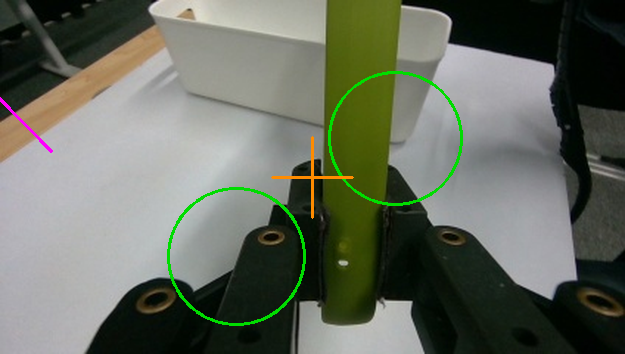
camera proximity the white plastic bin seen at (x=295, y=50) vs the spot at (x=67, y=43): The white plastic bin seen at (x=295, y=50).
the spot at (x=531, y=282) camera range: 22.8 cm.
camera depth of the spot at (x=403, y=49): 33.2 cm.
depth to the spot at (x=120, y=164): 30.4 cm.
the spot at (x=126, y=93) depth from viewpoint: 37.8 cm.
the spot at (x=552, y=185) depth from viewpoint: 28.6 cm.
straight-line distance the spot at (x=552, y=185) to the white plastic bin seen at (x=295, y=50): 25.7 cm.
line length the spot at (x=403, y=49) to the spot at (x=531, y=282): 24.1 cm.
